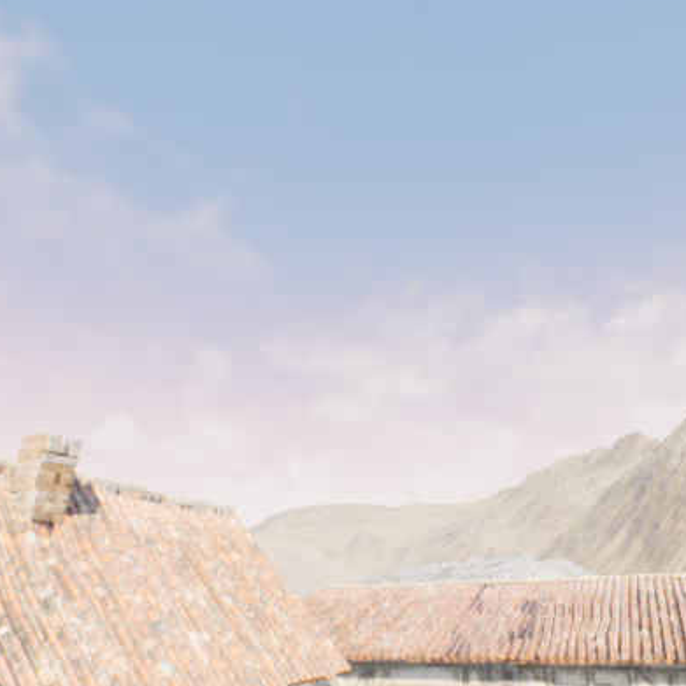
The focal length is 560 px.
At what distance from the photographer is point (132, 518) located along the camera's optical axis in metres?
9.72

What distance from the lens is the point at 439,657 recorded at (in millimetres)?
10590

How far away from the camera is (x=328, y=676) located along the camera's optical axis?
9.31 m

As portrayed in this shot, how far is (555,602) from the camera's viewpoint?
1205cm

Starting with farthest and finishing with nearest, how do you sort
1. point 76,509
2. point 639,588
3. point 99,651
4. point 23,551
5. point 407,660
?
1. point 639,588
2. point 407,660
3. point 76,509
4. point 23,551
5. point 99,651

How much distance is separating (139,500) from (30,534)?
260 cm

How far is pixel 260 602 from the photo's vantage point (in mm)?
9897

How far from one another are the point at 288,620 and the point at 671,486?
185 ft

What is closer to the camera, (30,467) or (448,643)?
(30,467)

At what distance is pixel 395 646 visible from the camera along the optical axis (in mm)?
11504

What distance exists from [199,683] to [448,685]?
20.2 feet

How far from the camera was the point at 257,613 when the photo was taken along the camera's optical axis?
9.62m

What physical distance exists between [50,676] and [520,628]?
870 cm

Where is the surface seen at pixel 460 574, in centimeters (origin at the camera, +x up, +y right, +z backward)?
(-1124, 581, -2605)

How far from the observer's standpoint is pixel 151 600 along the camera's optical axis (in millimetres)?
8182

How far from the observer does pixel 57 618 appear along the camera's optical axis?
22.3ft

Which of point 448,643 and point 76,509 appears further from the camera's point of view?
point 448,643

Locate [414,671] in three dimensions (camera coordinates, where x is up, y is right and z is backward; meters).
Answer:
(-7.03, 1.60, -11.58)

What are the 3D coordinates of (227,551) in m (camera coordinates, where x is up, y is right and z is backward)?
(-3.94, -2.06, -10.80)

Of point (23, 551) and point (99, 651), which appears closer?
point (99, 651)

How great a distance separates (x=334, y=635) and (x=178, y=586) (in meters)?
5.46

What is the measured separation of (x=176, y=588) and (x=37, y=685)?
2.91 meters

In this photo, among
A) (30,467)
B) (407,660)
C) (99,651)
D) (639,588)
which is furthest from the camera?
(639,588)
